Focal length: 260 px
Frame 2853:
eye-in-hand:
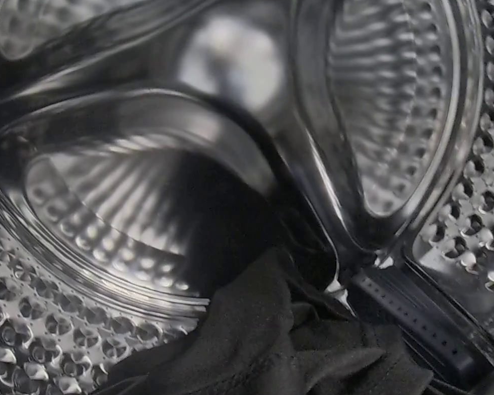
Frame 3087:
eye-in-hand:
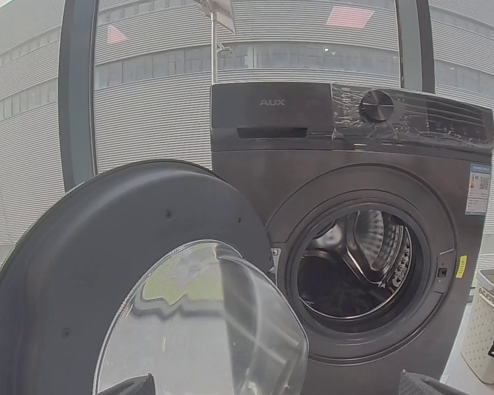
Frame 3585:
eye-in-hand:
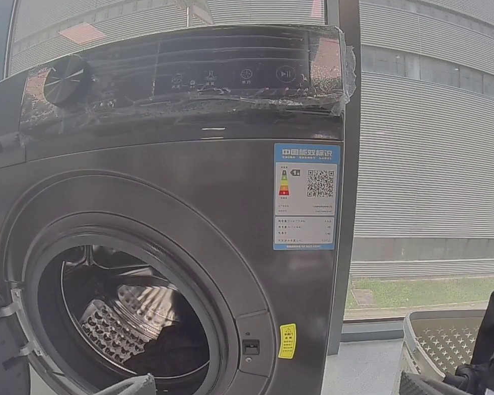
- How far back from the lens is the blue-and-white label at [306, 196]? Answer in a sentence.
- It's about 26.5 cm away.
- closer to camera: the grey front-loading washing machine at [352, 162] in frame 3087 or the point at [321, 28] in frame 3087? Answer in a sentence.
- The grey front-loading washing machine at [352, 162] in frame 3087 is the nearer one.
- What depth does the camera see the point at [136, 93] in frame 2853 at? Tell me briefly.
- 18.9 cm or so.
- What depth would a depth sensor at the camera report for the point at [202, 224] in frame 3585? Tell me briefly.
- Estimated at 28.0 cm.
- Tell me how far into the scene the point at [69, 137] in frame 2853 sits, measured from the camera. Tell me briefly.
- Depth: 20.3 cm.
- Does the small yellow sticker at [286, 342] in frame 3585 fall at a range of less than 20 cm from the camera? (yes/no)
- No.
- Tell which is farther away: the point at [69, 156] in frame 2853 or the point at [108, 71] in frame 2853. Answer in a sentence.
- The point at [69, 156] in frame 2853 is further.
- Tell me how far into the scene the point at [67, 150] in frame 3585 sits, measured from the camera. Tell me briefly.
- Depth: 27.8 cm.
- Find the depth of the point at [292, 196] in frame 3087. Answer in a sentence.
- That's 47.7 cm.
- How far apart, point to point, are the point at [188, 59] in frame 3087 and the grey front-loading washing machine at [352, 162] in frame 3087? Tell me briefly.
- roughly 96.2 cm
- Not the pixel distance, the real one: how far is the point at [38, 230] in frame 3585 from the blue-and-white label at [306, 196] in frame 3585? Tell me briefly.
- roughly 34.8 cm
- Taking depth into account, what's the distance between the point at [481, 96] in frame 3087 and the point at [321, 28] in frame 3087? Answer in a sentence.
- I get 84.5 cm.
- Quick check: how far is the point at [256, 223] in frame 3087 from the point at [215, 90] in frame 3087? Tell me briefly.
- roughly 25.2 cm
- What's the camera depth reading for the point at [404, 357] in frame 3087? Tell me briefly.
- 49.8 cm.
